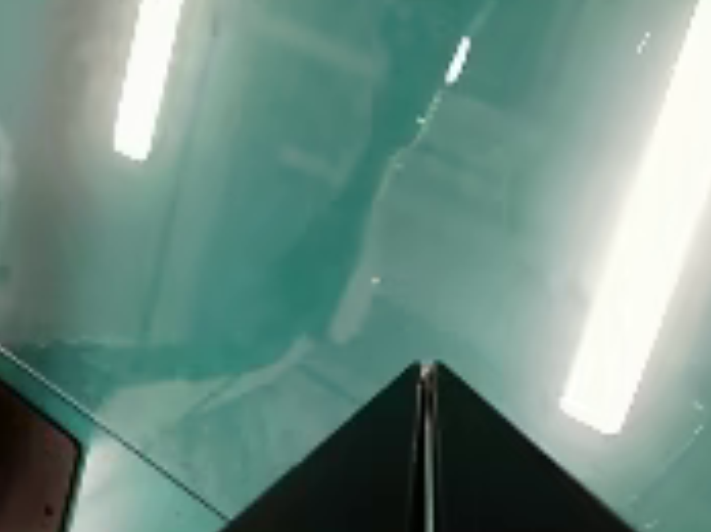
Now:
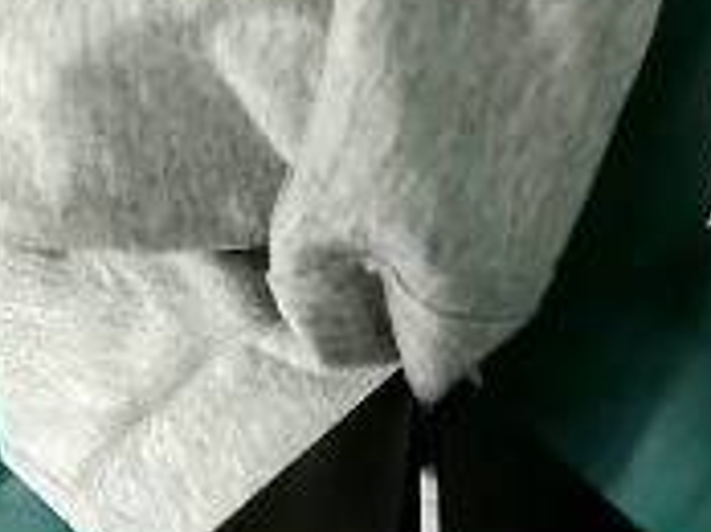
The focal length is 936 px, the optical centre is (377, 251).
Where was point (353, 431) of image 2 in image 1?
on the gripper
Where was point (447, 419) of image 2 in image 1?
on the gripper
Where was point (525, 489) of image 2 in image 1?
on the gripper
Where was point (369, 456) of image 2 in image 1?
on the gripper
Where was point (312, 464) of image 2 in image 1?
on the gripper
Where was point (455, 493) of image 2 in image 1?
on the gripper
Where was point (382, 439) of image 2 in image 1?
on the gripper
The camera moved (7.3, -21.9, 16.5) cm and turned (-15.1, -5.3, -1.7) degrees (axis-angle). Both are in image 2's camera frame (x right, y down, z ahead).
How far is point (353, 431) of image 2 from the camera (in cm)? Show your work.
Same point in image 1: it moves with the camera, so can't triangulate
Depth by eye ~ 13.5 cm
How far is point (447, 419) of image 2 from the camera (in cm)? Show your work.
Same point in image 1: it moves with the camera, so can't triangulate
Depth by eye ~ 14.0 cm
